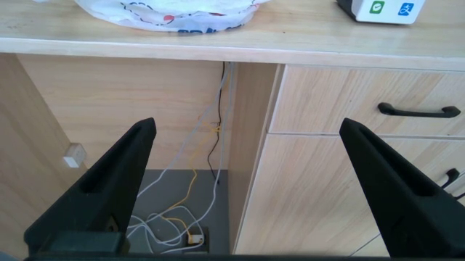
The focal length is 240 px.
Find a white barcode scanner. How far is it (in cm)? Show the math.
Pixel: (372, 11)
Edge pixels: (346, 12), (419, 12)
Apparent size = 419 - 346 = 73 px
Real size ~ 10.1 cm
Distance = focal length * real size / apparent size = 240 * 10.1 / 73 = 33.2 cm
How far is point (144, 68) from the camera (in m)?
0.825
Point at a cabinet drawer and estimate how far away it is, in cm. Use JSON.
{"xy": [327, 94], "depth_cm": 34.5}
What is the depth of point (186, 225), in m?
1.066
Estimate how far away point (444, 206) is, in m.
0.077
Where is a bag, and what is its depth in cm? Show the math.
Pixel: (168, 15)
Edge pixels: (94, 16), (252, 16)
Apparent size = 252 - 94 = 158 px
Real size ~ 20.6 cm
Distance = focal length * real size / apparent size = 240 * 20.6 / 158 = 31.3 cm
